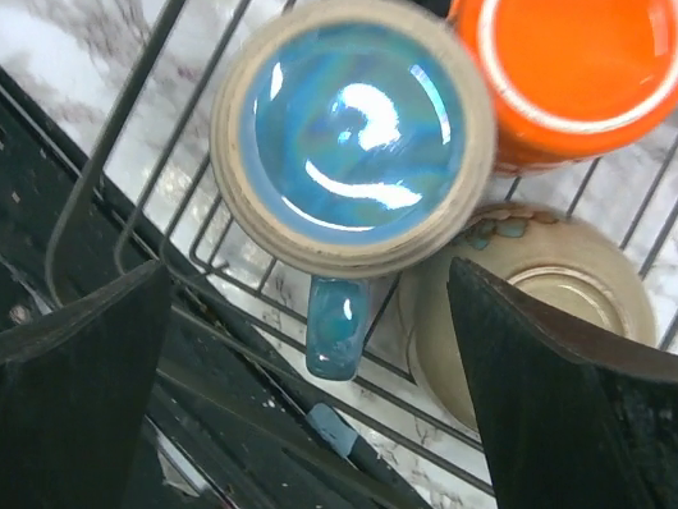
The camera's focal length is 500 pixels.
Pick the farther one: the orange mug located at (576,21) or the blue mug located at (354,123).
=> The orange mug is the farther one.
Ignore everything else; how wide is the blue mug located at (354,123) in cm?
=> I'd put it at 7.8 centimetres.
